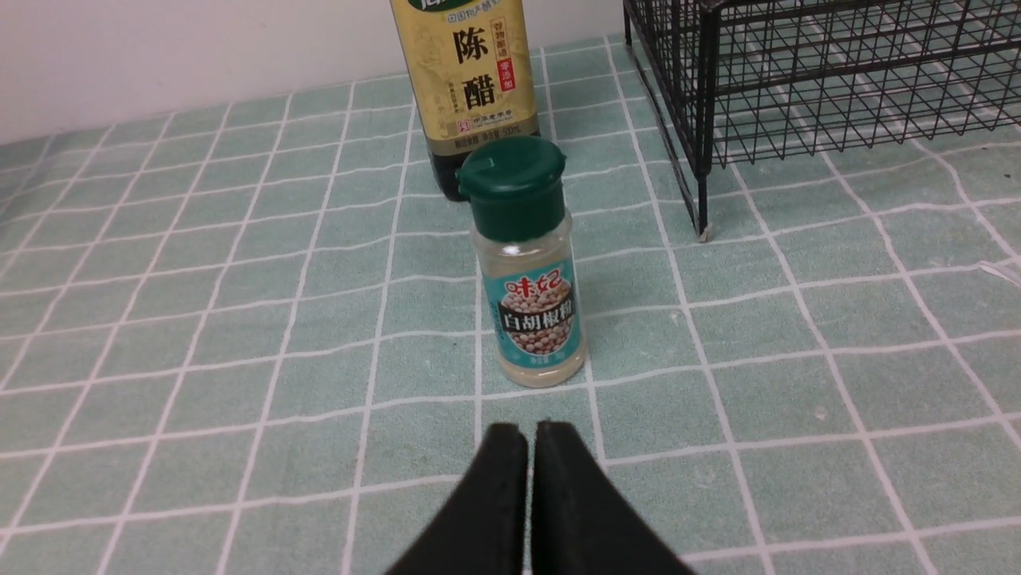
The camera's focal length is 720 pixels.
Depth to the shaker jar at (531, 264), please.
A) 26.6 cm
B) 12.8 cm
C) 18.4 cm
A)
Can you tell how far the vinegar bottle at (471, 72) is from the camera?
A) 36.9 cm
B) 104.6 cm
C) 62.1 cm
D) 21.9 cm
A)
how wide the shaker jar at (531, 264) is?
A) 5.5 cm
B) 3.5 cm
B)
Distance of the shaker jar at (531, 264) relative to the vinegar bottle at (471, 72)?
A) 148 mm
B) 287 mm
A)
